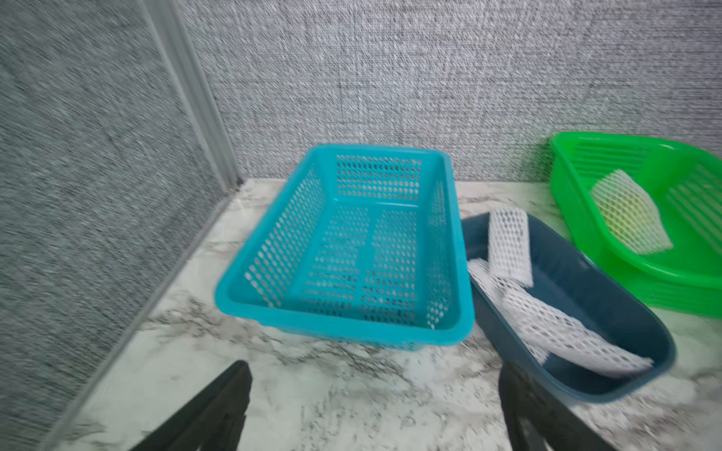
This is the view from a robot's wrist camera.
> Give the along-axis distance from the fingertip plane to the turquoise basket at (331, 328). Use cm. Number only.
10.2
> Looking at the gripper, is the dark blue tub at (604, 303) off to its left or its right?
right
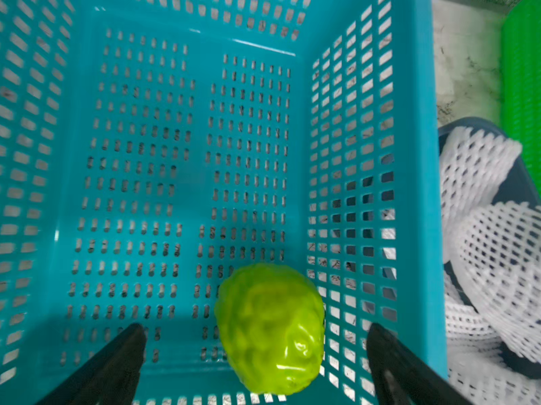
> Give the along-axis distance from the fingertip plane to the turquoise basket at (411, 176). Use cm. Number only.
5.6
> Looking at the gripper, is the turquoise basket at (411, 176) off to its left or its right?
right
